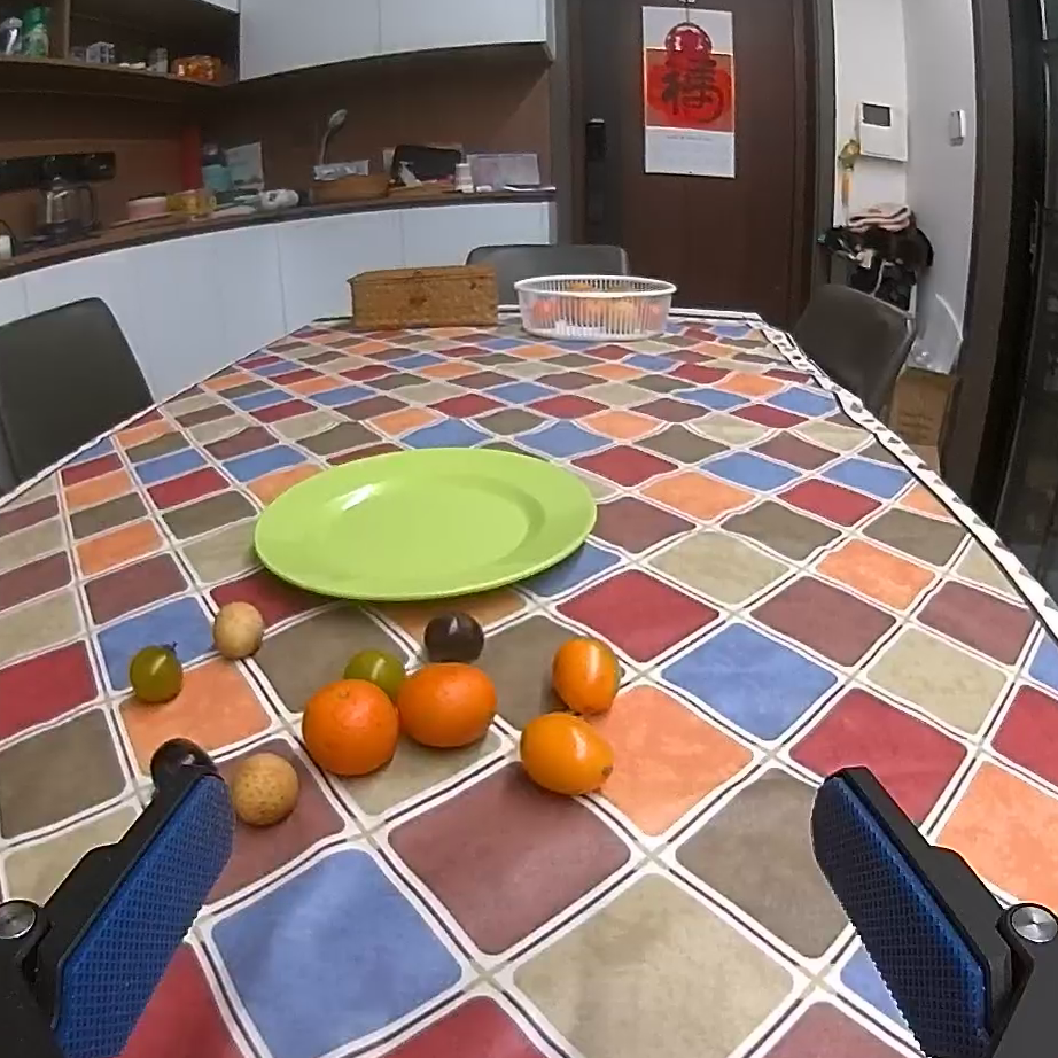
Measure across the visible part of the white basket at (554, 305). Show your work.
Real size ≈ 23.3 cm
Opposite edges: (520, 307), (668, 310)
Size in pixels = √((668 - 520)² + (310 - 307)²) = 148 px
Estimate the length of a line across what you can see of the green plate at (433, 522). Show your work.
Real size ≈ 21.8 cm
Opposite edges: (255, 540), (593, 509)
Size in pixels = √((593 - 255)² + (540 - 509)²) = 339 px
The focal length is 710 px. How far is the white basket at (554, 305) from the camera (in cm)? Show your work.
Distance from the camera = focal length · real size / size in pixels = 710 · 23.3 / 148 = 111.8 cm
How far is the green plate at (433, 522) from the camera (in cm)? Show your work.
Distance from the camera = focal length · real size / size in pixels = 710 · 21.8 / 339 = 45.7 cm
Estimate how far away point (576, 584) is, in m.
0.407
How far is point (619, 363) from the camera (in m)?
0.897
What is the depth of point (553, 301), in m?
1.022
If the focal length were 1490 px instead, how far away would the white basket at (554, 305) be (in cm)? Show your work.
Distance from the camera = focal length · real size / size in pixels = 1490 · 23.3 / 148 = 234.6 cm
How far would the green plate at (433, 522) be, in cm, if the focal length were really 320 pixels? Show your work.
Distance from the camera = focal length · real size / size in pixels = 320 · 21.8 / 339 = 20.6 cm
